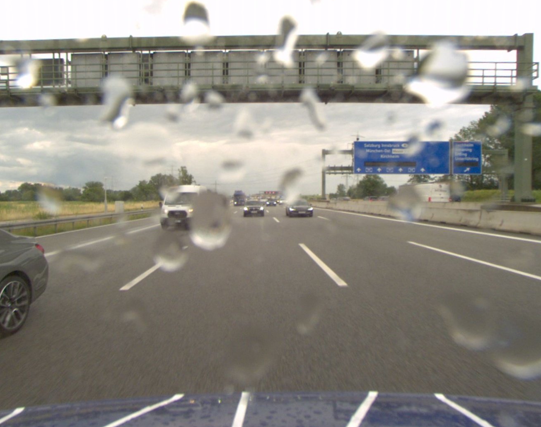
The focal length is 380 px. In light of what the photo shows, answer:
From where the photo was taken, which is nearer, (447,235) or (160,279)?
(160,279)

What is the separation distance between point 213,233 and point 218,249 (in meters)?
4.99

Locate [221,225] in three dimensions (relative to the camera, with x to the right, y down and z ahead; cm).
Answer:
(-307, 71, 2326)

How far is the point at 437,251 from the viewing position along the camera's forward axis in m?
11.3

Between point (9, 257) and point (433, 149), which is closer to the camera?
point (9, 257)

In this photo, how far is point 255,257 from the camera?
10.6 metres

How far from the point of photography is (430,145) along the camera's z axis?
6598 cm

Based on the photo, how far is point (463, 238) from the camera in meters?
14.3

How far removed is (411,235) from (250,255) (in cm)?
802

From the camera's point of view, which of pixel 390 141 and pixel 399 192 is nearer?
pixel 390 141

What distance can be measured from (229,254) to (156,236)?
6825 millimetres

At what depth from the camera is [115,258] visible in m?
10.7

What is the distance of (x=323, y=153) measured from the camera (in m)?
66.6

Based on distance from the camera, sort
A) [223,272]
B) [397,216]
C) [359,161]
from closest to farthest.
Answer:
[223,272] < [397,216] < [359,161]

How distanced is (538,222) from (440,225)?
6717 millimetres

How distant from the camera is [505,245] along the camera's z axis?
12300 millimetres

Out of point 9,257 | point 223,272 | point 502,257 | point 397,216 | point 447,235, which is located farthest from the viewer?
point 397,216

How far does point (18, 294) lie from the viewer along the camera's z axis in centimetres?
433

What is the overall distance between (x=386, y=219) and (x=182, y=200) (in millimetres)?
13742

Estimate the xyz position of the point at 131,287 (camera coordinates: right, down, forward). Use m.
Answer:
(-2.69, 1.42, 7.15)

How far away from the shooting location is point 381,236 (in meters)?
15.6

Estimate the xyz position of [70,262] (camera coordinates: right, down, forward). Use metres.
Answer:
(-5.46, 1.33, 9.96)

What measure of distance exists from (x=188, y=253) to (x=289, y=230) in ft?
28.0
